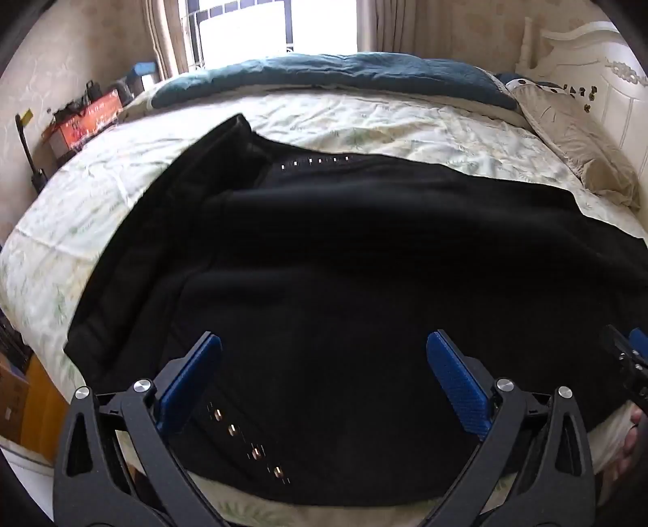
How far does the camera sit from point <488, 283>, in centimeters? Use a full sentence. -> The camera is separated from point <488, 283> by 15.9 centimetres.
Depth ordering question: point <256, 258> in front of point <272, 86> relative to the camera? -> Yes
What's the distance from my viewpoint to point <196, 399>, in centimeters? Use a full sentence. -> From the look of it, point <196, 399> is 7.3 centimetres from the camera.
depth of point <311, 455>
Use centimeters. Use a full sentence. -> Seen from the camera, point <311, 455> lies at a depth of 10.0 centimetres.
